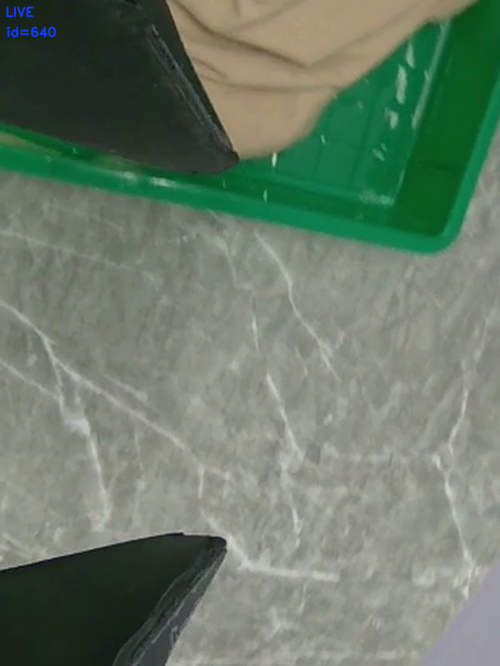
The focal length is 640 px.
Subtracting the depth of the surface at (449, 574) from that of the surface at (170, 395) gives -6.4 inches.
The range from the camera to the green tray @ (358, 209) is 15.1 inches.
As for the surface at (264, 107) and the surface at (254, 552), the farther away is the surface at (254, 552).
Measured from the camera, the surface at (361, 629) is 23.2 inches away.
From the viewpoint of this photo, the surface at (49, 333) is 15.5 inches away.
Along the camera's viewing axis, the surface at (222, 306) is 16.4 inches out.
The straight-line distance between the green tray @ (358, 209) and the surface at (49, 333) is 7.9 inches.
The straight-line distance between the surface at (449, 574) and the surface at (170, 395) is 13.9 inches.
